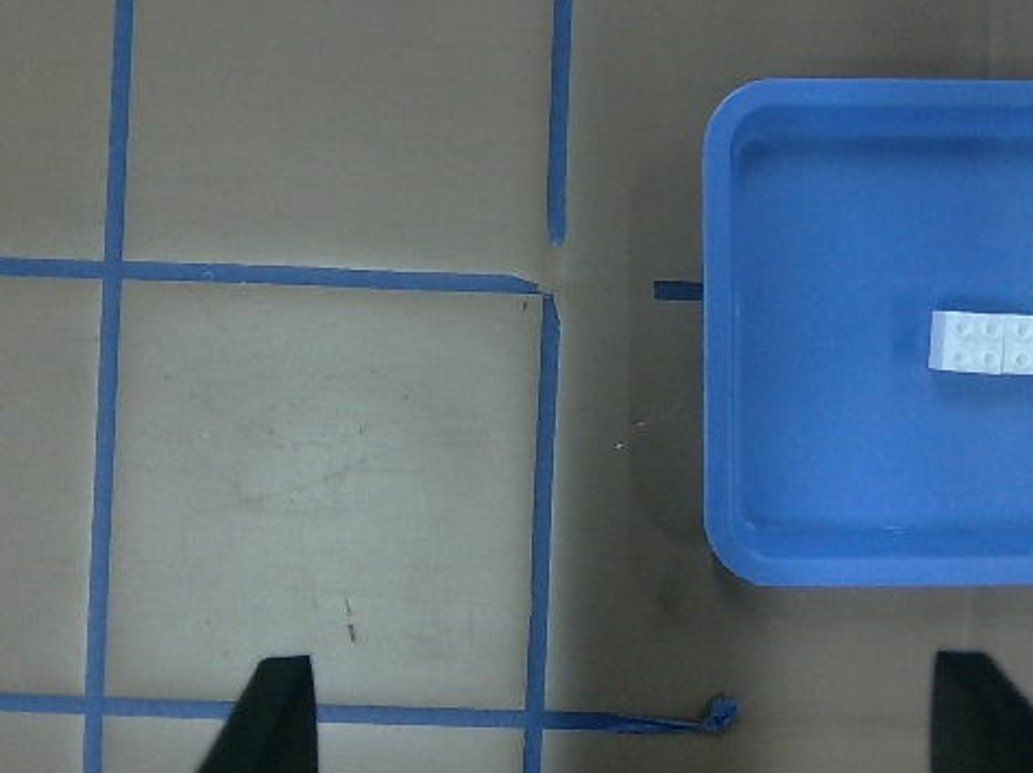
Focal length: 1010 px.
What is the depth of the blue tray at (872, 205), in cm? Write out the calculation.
Actual span ≈ 26.3 cm
Edge pixels: (973, 83), (973, 582)
Span in the image = 582 - 83 = 499 px
Depth = focal length * actual span / span in the image = 1010 * 26.3 / 499 = 53.2 cm
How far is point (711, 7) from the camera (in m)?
0.563
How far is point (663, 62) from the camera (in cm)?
56.2
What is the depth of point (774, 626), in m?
0.561
